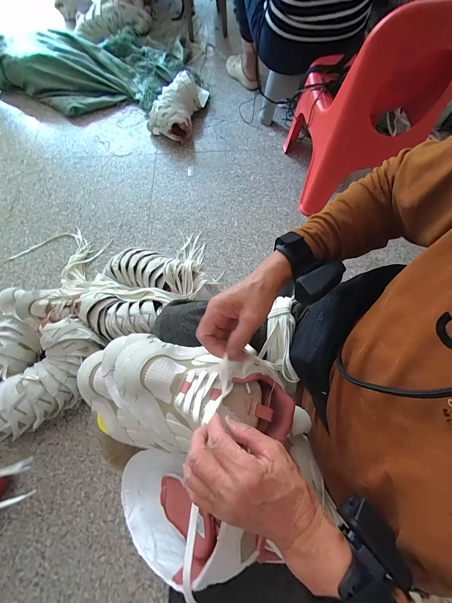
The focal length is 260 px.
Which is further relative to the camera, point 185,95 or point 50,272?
point 185,95

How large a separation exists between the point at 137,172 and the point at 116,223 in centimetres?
26.9

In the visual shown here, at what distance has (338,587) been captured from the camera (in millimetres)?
214

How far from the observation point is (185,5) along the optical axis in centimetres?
143.3

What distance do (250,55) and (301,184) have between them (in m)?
0.642

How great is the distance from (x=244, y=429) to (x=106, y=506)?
720 mm

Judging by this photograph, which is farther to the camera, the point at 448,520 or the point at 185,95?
the point at 185,95

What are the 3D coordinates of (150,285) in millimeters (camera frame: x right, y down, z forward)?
(-235, -48, 816)

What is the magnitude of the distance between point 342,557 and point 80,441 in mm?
812

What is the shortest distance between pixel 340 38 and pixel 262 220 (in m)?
0.626

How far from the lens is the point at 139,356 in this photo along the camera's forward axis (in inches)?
14.37

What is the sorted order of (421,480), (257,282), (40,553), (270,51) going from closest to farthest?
1. (421,480)
2. (257,282)
3. (40,553)
4. (270,51)

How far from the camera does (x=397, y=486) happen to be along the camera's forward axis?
244 mm

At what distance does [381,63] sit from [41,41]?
1.569 metres

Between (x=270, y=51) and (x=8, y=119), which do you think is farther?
(x=8, y=119)

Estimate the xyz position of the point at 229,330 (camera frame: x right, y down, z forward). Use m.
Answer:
(0.005, 0.038, 0.354)

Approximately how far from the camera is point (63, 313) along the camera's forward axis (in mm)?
820

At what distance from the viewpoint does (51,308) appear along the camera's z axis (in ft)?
2.615

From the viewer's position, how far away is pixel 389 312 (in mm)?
272

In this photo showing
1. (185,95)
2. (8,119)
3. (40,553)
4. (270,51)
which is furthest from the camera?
(8,119)

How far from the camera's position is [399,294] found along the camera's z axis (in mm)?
267

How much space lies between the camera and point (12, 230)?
1.058m

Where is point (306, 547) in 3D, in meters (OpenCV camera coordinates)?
(0.070, 0.214, 0.230)
